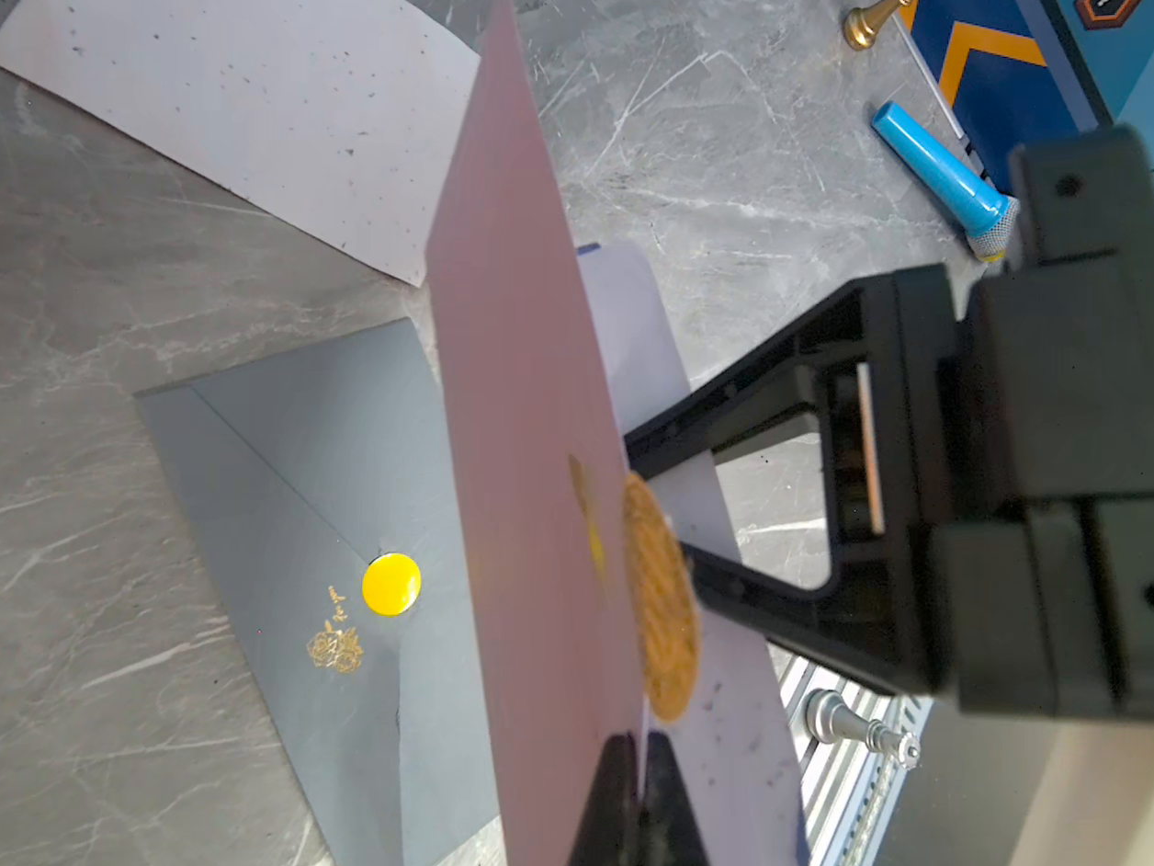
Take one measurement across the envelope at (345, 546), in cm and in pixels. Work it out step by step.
Actual span ≈ 21.9 cm
Edge pixels: (273, 357), (459, 845)
Span in the image = √((459 - 273)² + (845 - 357)²) = 522 px
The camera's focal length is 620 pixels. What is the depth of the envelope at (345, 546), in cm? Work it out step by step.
Distance = focal length · actual span / span in the image = 620 · 21.9 / 522 = 26.0 cm
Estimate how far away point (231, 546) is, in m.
0.247
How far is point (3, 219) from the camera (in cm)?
22.5
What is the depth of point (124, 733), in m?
0.225
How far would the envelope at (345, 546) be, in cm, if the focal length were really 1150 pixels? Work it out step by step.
Distance = focal length · actual span / span in the image = 1150 · 21.9 / 522 = 48.2 cm
